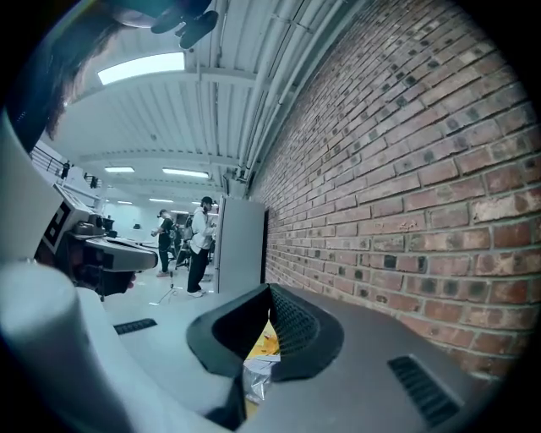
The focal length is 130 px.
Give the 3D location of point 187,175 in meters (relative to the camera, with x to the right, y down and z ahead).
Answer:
(-2.427, -1.314, 3.220)

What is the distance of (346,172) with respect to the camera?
0.514 metres

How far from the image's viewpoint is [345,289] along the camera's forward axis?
450 millimetres

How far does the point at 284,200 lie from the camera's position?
1.181 m

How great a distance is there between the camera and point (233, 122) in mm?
1797

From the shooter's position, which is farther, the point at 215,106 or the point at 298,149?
the point at 215,106

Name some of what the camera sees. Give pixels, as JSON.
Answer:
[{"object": "silver bag", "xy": [256, 375]}]

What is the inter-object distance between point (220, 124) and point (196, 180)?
2195 mm

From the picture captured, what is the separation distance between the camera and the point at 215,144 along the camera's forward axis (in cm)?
230.9

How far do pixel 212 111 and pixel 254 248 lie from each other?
7.028 ft

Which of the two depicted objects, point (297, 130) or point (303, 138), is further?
point (297, 130)

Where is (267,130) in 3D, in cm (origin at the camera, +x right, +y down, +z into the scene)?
(-4.1, -125.3, 156.2)

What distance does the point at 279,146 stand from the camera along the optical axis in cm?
150.2

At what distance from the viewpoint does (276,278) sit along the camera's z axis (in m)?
1.157

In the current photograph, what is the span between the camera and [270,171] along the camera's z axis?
1.764 metres

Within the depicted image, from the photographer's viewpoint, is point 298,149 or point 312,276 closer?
point 312,276

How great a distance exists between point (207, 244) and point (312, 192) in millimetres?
1911

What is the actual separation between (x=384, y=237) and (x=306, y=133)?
3.017 feet
